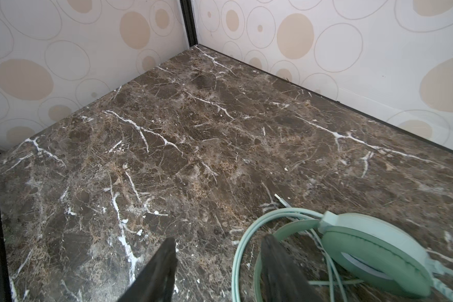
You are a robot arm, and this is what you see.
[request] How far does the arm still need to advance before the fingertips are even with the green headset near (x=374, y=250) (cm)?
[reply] 5.4 cm
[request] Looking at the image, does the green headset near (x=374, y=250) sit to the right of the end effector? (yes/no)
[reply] yes
